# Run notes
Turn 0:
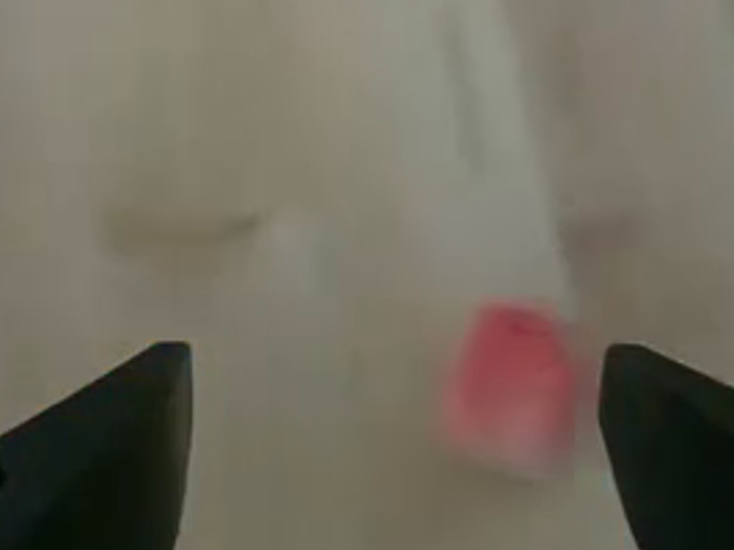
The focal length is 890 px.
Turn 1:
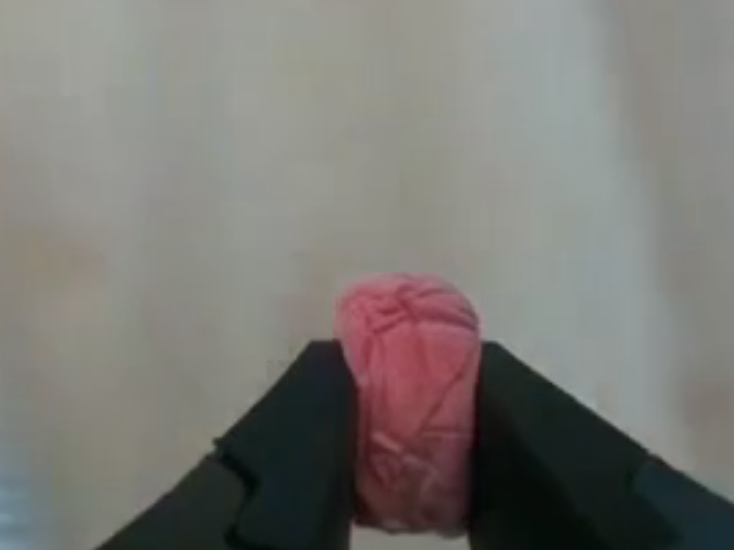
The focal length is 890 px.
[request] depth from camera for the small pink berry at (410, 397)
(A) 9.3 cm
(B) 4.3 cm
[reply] A
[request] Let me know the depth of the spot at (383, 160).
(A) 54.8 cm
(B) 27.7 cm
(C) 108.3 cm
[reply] B
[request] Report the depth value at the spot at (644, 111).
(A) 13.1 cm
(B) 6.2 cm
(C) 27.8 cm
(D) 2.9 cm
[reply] C
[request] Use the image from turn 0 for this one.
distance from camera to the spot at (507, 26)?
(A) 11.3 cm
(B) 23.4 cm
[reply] B
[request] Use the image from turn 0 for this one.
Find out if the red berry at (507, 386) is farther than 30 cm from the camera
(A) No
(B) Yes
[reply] A
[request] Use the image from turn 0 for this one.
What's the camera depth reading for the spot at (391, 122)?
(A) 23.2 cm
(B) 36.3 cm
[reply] A
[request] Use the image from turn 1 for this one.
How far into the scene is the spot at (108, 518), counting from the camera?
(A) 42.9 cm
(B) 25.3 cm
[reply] B
